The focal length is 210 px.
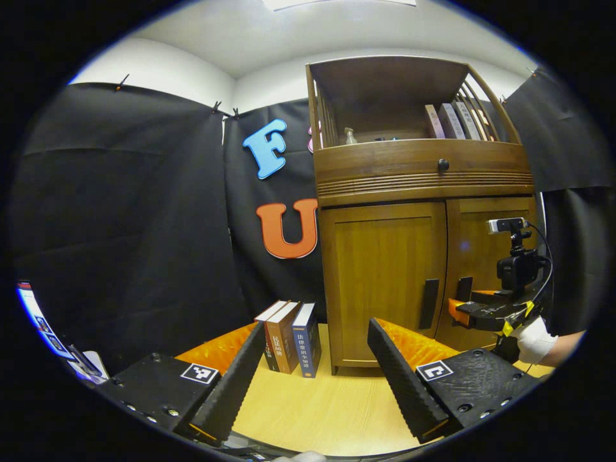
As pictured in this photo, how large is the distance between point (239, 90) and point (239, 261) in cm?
130.1

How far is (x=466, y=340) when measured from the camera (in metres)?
0.346

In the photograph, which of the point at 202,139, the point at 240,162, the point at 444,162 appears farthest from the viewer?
the point at 240,162

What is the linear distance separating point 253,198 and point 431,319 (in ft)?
2.987

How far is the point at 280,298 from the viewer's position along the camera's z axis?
97.1 centimetres

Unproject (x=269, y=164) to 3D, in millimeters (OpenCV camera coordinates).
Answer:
(-191, -365, 936)

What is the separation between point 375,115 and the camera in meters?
0.679

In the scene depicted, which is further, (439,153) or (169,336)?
(169,336)

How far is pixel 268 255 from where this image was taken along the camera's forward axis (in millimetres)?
964

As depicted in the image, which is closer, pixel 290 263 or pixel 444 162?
pixel 444 162

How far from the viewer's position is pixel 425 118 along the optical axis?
618 millimetres

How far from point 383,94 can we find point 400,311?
0.815 m

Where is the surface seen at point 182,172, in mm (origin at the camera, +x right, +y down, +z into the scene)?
(-548, -289, 740)

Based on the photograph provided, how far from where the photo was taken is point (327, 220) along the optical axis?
0.422m

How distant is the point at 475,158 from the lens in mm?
303

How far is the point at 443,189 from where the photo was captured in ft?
1.109

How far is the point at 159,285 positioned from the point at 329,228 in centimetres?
68.8

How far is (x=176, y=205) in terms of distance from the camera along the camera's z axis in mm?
718

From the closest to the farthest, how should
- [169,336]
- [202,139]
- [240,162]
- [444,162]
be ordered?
1. [444,162]
2. [169,336]
3. [202,139]
4. [240,162]

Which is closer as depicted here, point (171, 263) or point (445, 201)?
point (445, 201)

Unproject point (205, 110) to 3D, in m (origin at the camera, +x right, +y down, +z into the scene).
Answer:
(-0.556, -0.725, 0.815)

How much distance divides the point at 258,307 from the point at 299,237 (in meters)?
0.495

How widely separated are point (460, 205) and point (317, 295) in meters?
0.757
